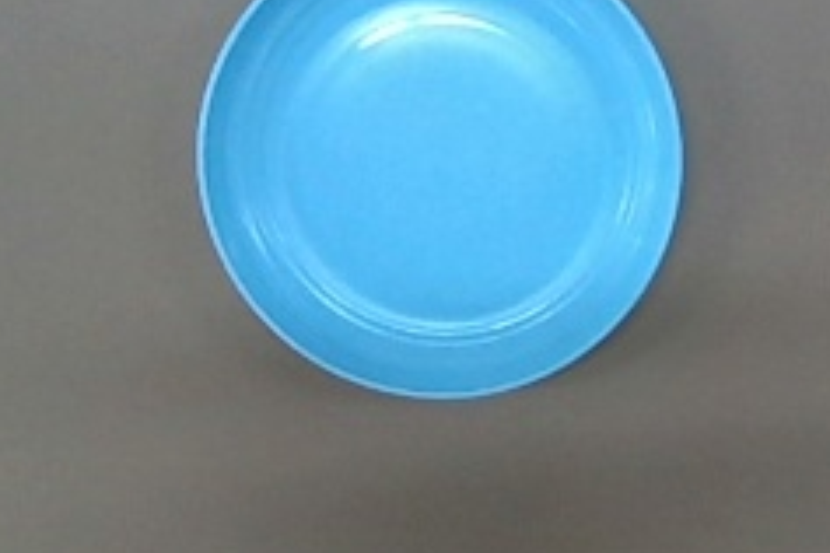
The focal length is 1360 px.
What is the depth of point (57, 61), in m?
0.57
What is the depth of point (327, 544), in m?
0.60
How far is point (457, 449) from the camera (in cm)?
59.7
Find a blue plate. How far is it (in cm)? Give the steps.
Pixel: (443, 159)
Opposite edges: (197, 157), (684, 157)
Apparent span = 684 - 197 = 487 px
True span ≈ 19.8 cm
Distance = focal length * true span / apparent span = 1360 * 19.8 / 487 = 55.3 cm
